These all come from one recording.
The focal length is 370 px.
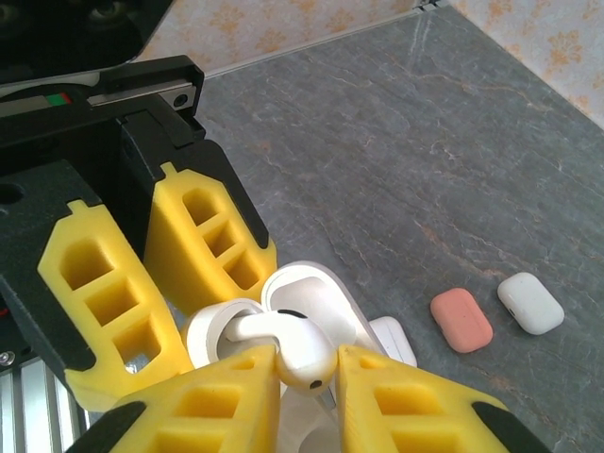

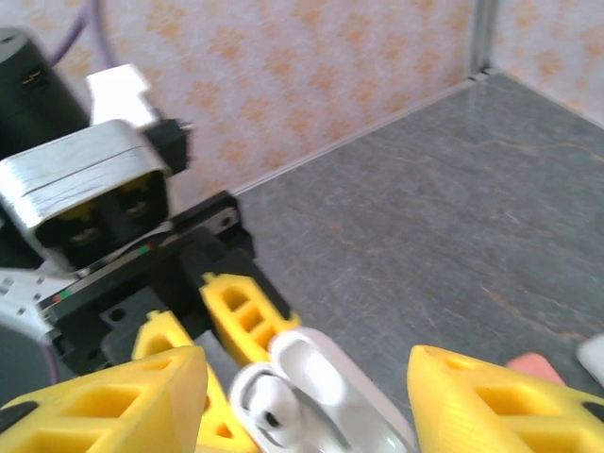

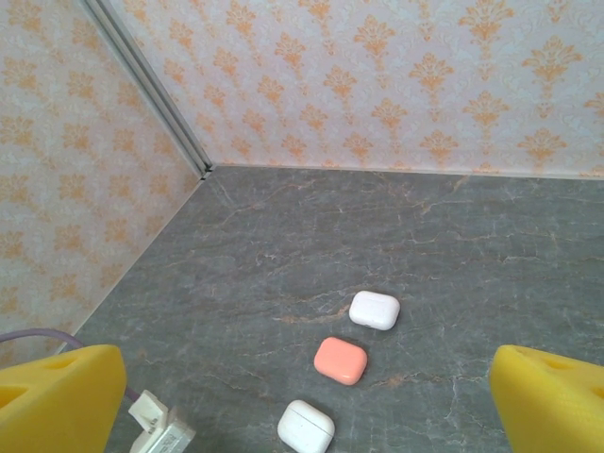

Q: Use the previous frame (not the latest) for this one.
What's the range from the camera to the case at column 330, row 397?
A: 11.9 cm
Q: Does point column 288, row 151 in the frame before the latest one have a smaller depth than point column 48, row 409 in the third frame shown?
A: No
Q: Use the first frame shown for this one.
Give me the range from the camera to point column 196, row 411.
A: 7.2 cm
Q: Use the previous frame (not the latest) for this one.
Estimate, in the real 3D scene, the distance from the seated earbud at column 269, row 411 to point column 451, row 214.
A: 47.7 cm
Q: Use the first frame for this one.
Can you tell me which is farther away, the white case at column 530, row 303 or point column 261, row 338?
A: The white case at column 530, row 303
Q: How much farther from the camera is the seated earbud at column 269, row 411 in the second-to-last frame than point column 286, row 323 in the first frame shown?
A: 3.2 cm
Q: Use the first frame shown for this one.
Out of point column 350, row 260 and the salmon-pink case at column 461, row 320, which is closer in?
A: The salmon-pink case at column 461, row 320
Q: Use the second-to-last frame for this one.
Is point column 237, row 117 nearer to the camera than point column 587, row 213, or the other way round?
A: Point column 587, row 213
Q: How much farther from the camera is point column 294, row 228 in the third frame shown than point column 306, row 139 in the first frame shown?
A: 12.7 cm
